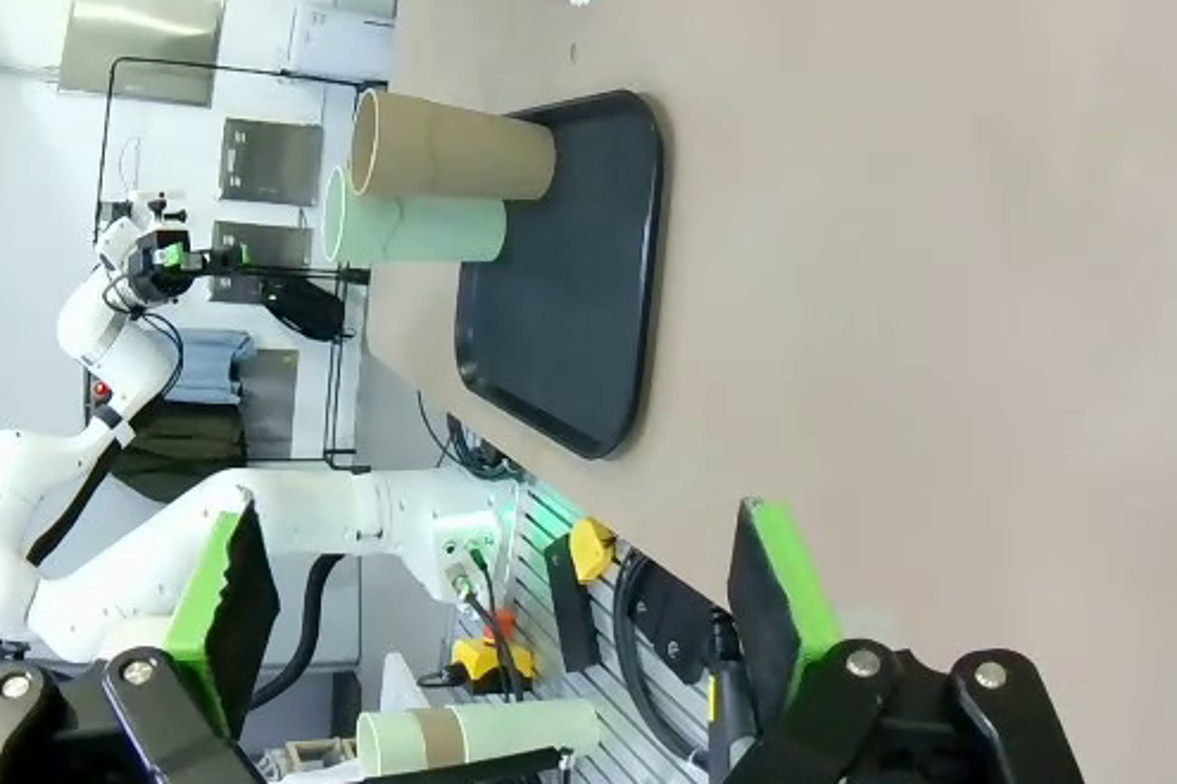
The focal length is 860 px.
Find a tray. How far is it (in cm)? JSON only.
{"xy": [555, 317], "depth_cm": 69.6}
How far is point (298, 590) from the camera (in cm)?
444.9
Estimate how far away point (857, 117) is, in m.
0.40
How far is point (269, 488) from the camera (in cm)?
99.3
